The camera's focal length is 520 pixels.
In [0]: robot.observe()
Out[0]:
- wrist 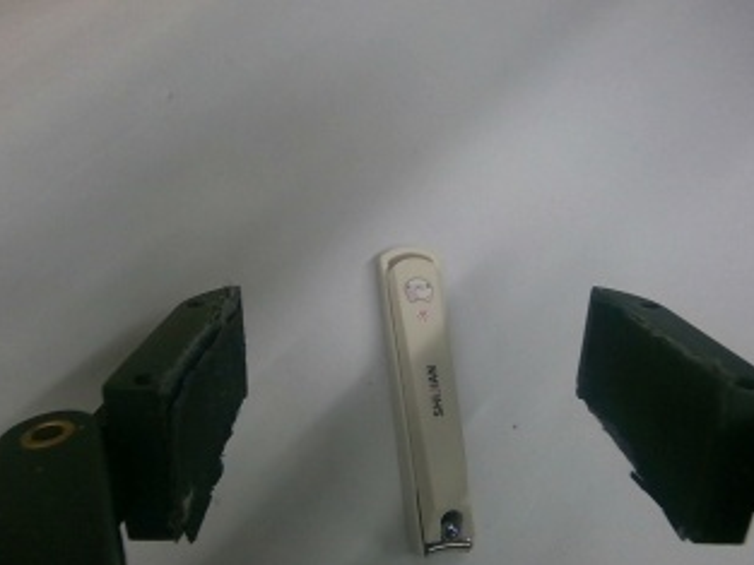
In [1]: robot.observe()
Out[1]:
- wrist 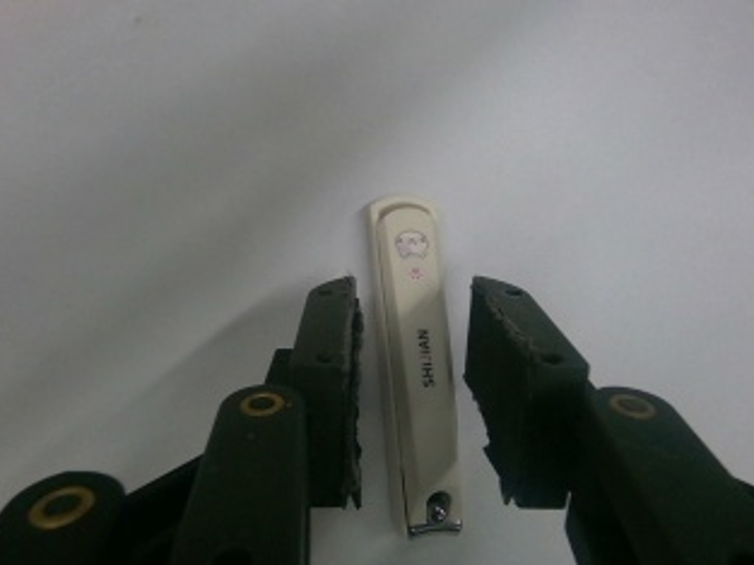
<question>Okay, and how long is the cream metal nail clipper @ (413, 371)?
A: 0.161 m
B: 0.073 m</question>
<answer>B</answer>
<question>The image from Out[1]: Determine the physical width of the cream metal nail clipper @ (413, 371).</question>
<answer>0.014 m</answer>
